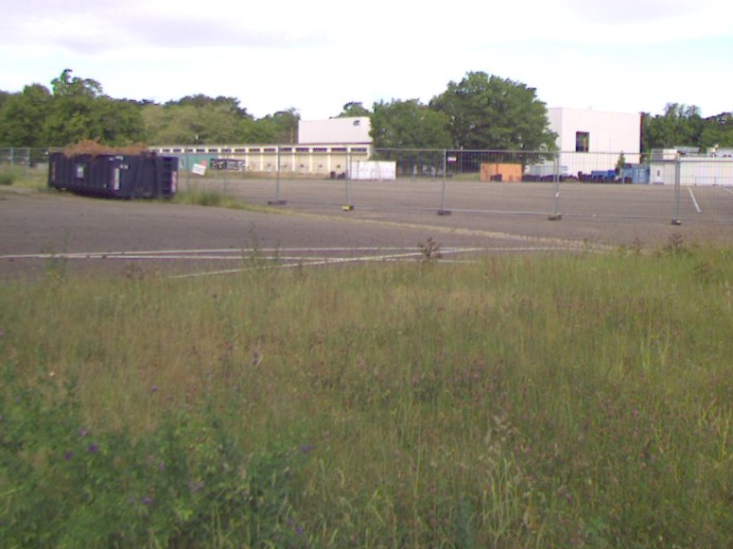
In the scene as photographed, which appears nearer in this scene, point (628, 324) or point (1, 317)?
point (1, 317)

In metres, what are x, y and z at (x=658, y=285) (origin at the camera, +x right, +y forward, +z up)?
(2.78, 8.83, -0.10)

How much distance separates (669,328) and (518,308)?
117 cm

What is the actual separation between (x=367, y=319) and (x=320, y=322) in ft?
1.14

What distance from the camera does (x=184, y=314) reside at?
22.1 feet

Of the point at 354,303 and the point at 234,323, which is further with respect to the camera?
the point at 354,303

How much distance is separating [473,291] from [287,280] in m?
1.59

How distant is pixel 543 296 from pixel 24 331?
14.2 feet

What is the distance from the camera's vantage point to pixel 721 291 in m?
8.81

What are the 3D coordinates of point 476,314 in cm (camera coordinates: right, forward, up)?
(84, 710, -28)

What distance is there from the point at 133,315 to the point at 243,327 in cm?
84

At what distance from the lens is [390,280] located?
8.81m

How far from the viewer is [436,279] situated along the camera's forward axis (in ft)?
28.2

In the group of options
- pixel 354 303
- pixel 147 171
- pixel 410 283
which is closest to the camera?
pixel 354 303

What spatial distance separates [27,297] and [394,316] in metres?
2.89

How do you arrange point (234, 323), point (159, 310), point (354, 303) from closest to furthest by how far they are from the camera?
1. point (234, 323)
2. point (159, 310)
3. point (354, 303)

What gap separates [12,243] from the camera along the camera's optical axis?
13.1 m

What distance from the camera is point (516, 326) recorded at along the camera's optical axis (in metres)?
6.90

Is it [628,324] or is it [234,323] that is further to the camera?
[628,324]

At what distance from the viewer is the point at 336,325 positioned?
6.76m

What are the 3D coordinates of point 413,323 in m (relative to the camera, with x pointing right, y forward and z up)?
(0.34, 6.67, -0.33)

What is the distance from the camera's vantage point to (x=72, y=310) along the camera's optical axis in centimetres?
694

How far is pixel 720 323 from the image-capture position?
7260 millimetres
